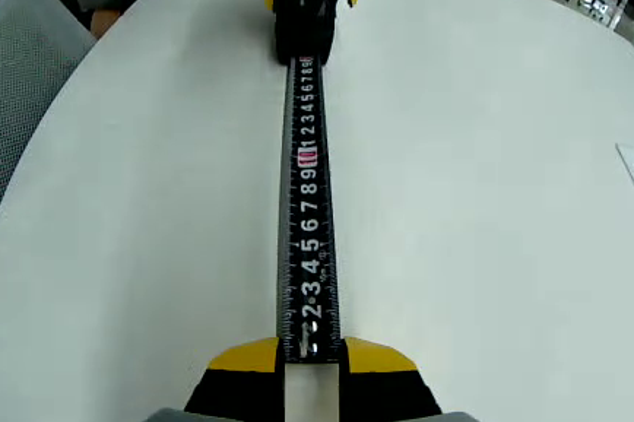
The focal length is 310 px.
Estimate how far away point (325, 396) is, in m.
0.115
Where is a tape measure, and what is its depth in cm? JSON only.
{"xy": [308, 313], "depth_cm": 11.7}
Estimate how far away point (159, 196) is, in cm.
16.8
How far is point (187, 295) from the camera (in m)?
0.139
